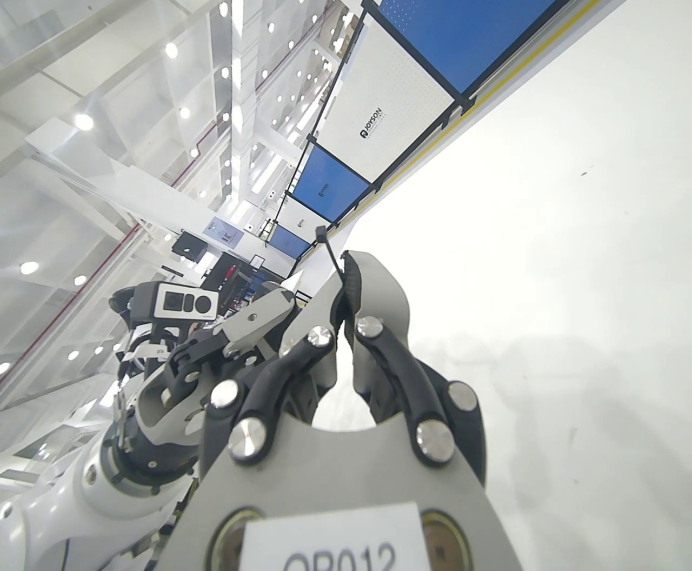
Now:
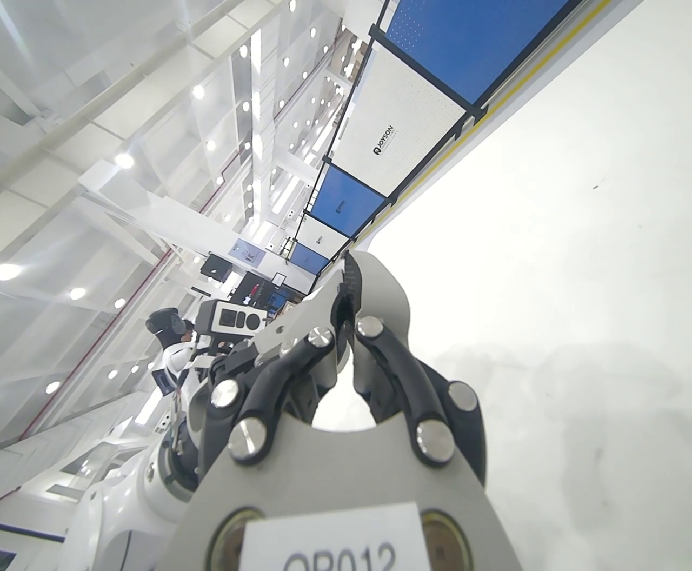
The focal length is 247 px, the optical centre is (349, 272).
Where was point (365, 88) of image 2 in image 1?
[355, 66]
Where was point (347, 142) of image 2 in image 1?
[333, 122]
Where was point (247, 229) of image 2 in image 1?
[224, 208]
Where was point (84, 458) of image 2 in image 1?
[41, 441]
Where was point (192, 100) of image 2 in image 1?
[163, 59]
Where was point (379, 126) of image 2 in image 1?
[367, 108]
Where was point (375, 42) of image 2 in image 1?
[367, 15]
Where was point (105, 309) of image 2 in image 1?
[63, 286]
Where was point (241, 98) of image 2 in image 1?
[220, 63]
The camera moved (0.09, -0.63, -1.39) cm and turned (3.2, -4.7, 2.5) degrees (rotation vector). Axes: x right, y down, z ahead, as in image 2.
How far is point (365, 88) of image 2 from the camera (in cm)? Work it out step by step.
In image 1: (355, 66)
Lens distortion: small
Without the rotation = (355, 66) rotated by (-3.2, 4.7, -2.5) degrees = (366, 87)
Parallax in x = 366 - 365 = 1 px, too small to triangulate
Estimated depth ~ 211.7 cm
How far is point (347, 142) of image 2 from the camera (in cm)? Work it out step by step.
In image 1: (333, 122)
Lens distortion: small
Without the rotation = (333, 122) rotated by (-3.2, 4.7, -2.5) degrees = (347, 141)
Parallax in y = 141 - 142 = -1 px, too small to triangulate
Estimated depth ~ 259.0 cm
